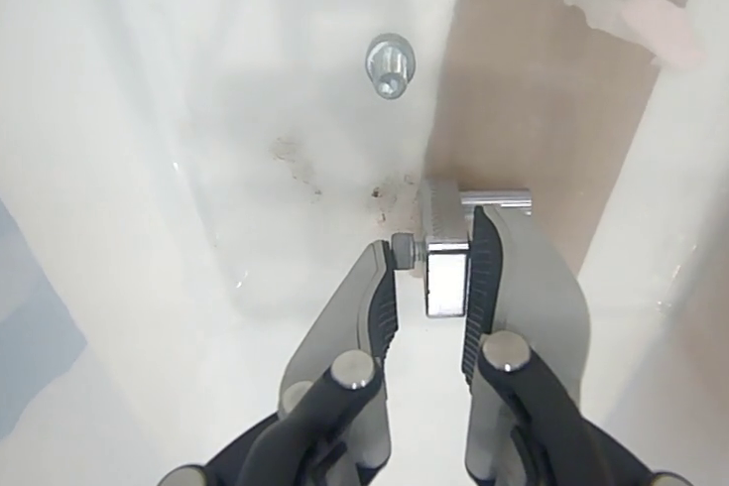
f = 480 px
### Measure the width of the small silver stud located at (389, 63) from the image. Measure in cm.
I'd estimate 1.3cm.

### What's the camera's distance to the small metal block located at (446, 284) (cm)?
That's 12.5cm.

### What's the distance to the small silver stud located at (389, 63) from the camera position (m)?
Roughly 0.125m from the viewpoint.

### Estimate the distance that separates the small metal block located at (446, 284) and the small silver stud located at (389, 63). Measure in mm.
My estimate is 60mm.

